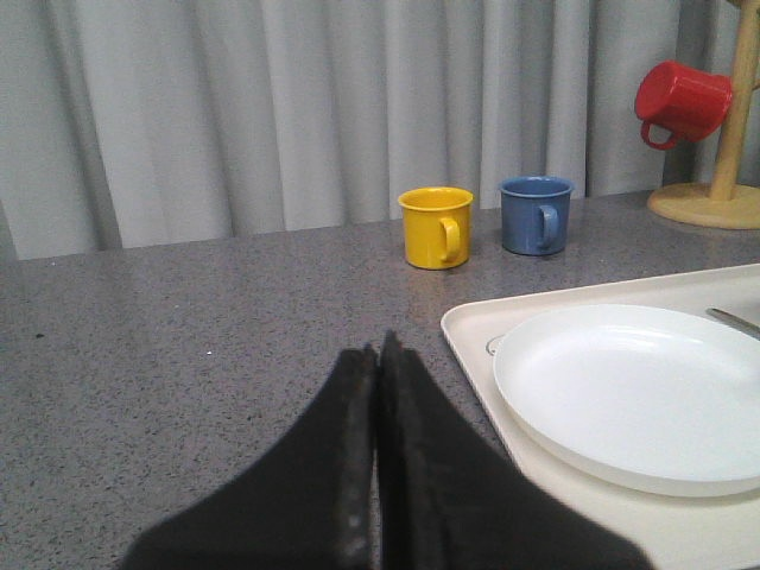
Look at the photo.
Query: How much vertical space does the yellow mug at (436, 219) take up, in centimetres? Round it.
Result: 7 cm
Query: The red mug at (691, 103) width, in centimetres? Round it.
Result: 10 cm
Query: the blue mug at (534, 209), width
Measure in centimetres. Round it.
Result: 7 cm
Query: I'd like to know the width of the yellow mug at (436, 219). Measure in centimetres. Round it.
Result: 7 cm
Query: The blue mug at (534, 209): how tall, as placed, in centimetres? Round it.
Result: 7 cm
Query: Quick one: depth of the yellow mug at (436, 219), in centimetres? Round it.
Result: 58 cm
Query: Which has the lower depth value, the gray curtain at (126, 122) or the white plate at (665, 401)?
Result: The white plate
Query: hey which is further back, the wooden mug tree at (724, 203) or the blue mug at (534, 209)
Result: The wooden mug tree
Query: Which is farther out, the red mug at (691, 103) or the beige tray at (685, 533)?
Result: The red mug
